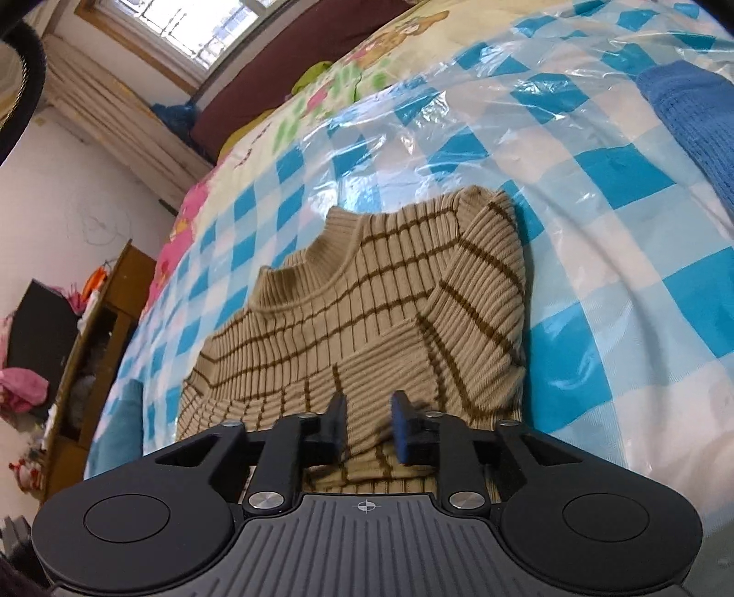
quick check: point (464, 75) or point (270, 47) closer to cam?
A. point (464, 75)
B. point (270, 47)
A
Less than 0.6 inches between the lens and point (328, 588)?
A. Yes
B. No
B
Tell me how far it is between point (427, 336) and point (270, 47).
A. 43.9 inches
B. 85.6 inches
B
